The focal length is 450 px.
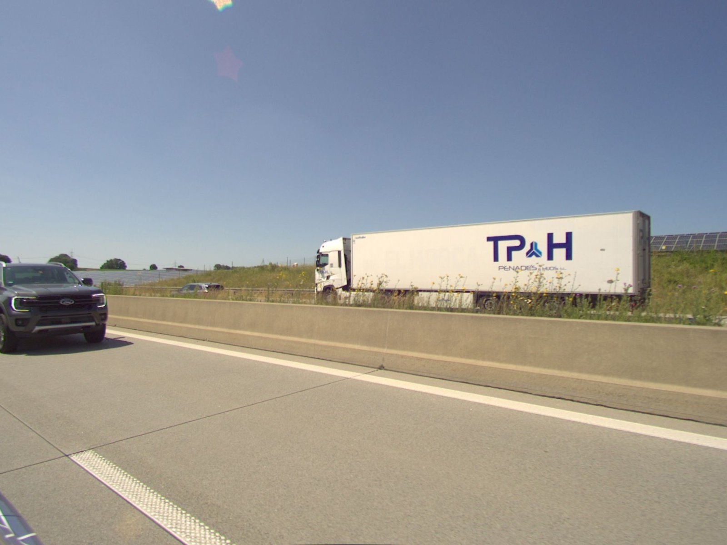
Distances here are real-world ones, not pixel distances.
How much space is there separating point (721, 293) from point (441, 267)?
1633cm

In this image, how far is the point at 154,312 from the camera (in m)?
12.0

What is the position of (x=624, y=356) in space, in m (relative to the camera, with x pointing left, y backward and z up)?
(-2.84, -5.04, -0.89)

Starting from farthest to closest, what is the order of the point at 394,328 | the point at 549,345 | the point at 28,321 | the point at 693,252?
the point at 693,252
the point at 28,321
the point at 394,328
the point at 549,345

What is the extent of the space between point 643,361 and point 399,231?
18.3 meters

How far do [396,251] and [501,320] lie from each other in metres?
17.0

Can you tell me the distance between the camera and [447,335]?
6.43m

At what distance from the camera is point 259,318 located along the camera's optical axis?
29.9ft

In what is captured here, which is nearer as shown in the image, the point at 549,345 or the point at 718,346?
the point at 718,346

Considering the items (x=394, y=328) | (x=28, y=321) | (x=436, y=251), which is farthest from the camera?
(x=436, y=251)

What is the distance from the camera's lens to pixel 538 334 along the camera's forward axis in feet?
18.4

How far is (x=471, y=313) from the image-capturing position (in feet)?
21.9

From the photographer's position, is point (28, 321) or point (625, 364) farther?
point (28, 321)

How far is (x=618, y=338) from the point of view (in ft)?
16.6

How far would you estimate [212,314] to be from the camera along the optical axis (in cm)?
1019

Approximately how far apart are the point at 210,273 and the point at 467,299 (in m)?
55.1

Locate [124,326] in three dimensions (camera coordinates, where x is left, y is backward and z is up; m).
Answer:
(6.92, -12.91, -1.51)

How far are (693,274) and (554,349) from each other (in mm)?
12746

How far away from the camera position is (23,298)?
12.1 meters

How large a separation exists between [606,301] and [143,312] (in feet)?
37.3

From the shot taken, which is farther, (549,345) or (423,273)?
(423,273)

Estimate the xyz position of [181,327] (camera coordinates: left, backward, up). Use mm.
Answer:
(4413, -10875, -1297)

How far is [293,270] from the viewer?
51.3 metres
